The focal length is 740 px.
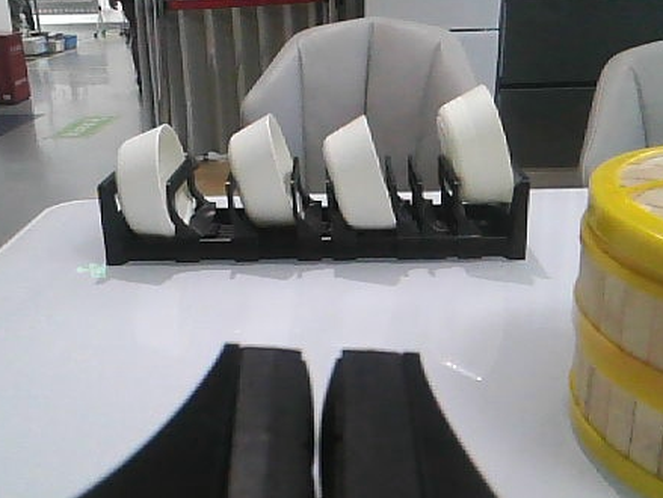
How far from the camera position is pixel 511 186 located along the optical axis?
2.299 feet

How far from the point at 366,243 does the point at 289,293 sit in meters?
0.102

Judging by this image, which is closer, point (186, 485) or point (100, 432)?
point (186, 485)

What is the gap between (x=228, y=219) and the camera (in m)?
0.792

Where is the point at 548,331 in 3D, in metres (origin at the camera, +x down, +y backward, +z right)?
(0.064, -0.579, 0.168)

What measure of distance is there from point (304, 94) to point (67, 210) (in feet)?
2.709

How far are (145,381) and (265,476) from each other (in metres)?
0.446

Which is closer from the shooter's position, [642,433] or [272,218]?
[642,433]

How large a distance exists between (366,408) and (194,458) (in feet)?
0.089

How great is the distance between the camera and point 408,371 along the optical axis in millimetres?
119

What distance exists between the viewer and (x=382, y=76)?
1.603 m

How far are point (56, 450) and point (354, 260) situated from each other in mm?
350

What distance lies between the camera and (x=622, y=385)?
0.393 m

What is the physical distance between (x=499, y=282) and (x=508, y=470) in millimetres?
267

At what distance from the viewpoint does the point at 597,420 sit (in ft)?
1.390

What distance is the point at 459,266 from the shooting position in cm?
70.4

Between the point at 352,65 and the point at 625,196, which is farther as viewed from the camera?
the point at 352,65

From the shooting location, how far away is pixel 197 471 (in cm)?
9.1

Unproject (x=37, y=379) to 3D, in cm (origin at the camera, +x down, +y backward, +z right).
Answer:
(9.2, -52.5, -20.8)

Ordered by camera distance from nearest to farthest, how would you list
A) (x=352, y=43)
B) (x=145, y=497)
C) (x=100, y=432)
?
(x=145, y=497) < (x=100, y=432) < (x=352, y=43)

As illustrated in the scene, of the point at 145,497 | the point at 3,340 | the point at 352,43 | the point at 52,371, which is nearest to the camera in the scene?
the point at 145,497

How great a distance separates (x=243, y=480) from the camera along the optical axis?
93 mm

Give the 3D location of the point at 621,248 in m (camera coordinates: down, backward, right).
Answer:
(0.000, -0.375, 0.145)
